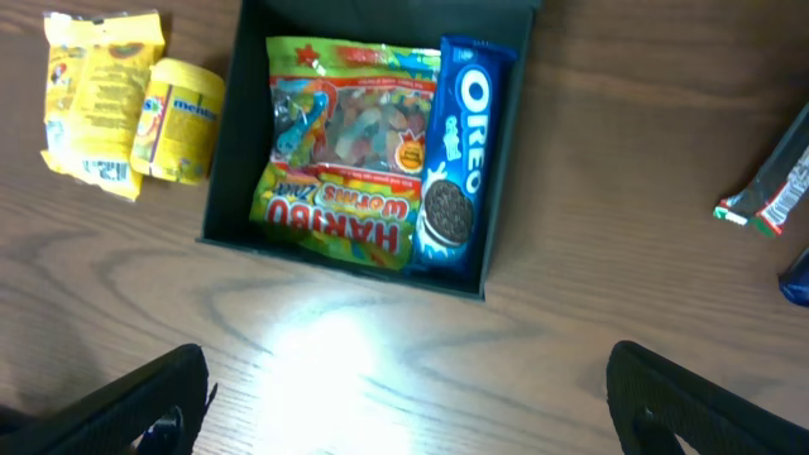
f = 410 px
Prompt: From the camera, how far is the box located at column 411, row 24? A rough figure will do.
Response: About 29 centimeters from the camera.

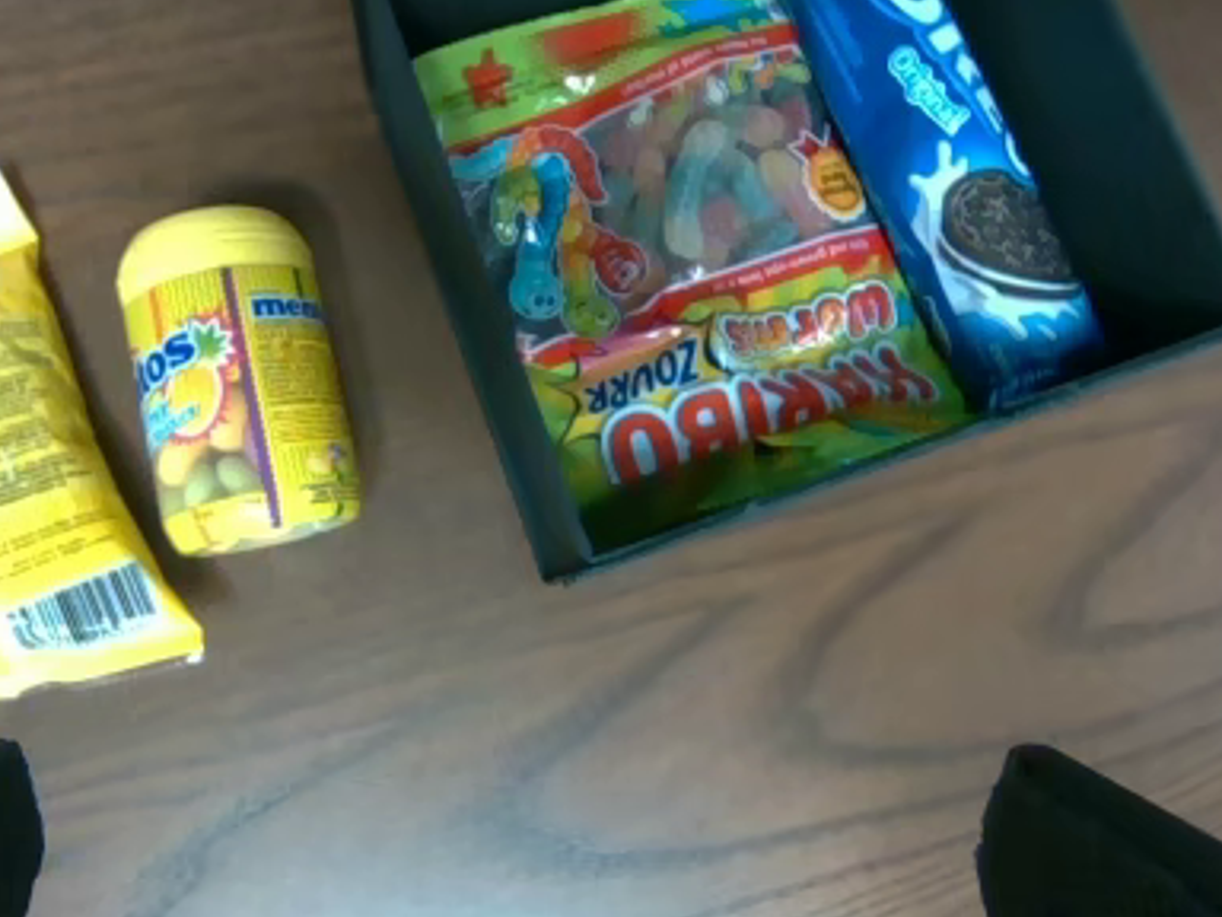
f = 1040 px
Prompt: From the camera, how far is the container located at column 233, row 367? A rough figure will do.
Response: About 28 centimeters from the camera.

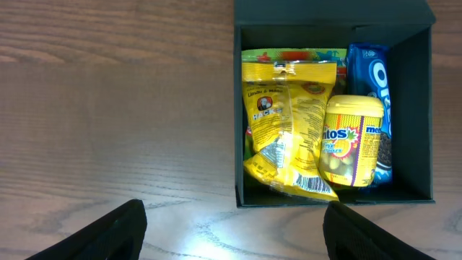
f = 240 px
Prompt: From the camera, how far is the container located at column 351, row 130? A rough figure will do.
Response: About 23 centimeters from the camera.

